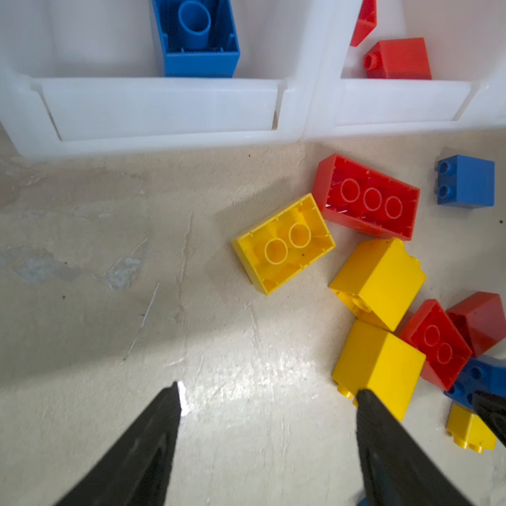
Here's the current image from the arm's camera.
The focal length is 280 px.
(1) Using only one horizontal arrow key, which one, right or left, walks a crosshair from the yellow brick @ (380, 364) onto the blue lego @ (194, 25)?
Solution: left
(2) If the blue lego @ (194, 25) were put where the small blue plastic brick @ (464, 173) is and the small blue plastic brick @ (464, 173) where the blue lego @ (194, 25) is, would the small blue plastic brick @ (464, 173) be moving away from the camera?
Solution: no
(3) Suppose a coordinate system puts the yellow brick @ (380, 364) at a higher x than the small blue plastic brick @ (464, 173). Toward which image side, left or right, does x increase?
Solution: left
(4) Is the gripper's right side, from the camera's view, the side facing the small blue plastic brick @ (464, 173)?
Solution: yes
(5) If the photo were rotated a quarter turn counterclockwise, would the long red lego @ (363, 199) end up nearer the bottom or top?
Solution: top
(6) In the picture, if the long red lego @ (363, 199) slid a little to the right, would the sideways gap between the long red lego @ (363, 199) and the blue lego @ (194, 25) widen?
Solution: yes
